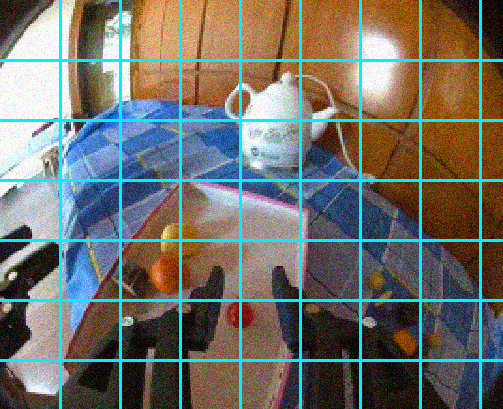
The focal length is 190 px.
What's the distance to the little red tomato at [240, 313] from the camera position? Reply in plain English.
The little red tomato at [240, 313] appears at a camera distance of 157 millimetres.
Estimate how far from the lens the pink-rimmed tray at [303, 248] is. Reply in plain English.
The picture puts the pink-rimmed tray at [303, 248] at a depth of 207 millimetres.
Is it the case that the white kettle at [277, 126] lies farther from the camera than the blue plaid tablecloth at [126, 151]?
Nope.
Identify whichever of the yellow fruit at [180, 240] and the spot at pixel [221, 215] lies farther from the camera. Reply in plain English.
Of the yellow fruit at [180, 240] and the spot at pixel [221, 215], the more distant from the viewpoint is the spot at pixel [221, 215].
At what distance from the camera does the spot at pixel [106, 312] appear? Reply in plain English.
The distance between the lens and the spot at pixel [106, 312] is 146 millimetres.
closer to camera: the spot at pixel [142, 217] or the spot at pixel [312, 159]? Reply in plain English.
Depth-wise, of the spot at pixel [142, 217] and the spot at pixel [312, 159], the nearer is the spot at pixel [142, 217].
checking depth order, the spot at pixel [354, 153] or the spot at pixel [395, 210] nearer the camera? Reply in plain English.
Between the spot at pixel [354, 153] and the spot at pixel [395, 210], the one closer to the camera is the spot at pixel [395, 210].
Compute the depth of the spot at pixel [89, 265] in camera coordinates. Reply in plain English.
The spot at pixel [89, 265] has a depth from the camera of 180 millimetres.
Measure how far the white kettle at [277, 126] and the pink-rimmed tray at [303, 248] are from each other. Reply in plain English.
A straight line from the white kettle at [277, 126] to the pink-rimmed tray at [303, 248] would be 223 millimetres long.
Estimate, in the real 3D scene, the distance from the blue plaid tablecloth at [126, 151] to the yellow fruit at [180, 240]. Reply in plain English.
Taking depth into account, the blue plaid tablecloth at [126, 151] and the yellow fruit at [180, 240] are 350 millimetres apart.
